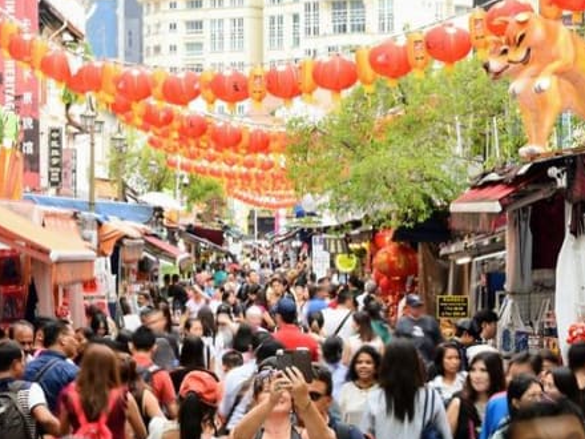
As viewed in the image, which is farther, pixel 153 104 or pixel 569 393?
pixel 153 104

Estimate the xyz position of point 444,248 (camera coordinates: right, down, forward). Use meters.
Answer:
(2.75, 0.52, 34.51)

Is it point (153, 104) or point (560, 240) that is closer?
point (560, 240)

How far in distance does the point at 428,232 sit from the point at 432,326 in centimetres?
1602

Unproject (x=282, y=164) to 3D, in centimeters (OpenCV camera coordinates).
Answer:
(-30, -167, 5761)

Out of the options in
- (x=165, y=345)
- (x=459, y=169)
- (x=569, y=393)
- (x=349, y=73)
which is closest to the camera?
(x=569, y=393)

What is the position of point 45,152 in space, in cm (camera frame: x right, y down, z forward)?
(-767, -209, 5916)

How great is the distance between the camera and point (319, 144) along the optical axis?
45499mm

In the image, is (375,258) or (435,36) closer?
(435,36)

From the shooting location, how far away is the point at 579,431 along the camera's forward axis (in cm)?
557

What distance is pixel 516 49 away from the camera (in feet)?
69.7

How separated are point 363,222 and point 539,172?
19985 millimetres

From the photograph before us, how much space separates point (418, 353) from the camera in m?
11.5

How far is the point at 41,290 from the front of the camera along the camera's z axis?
2156cm

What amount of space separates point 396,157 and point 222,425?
23.6 m

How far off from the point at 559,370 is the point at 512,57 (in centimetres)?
1044

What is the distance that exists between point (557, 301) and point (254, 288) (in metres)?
19.6

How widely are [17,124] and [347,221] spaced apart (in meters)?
9.51

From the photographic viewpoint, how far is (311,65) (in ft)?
85.8

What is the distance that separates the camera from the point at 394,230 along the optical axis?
36096 mm

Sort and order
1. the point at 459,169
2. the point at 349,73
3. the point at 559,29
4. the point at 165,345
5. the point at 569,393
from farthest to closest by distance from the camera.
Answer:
the point at 459,169 → the point at 349,73 → the point at 559,29 → the point at 165,345 → the point at 569,393

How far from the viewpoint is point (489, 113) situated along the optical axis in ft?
125

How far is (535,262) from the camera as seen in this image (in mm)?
22042
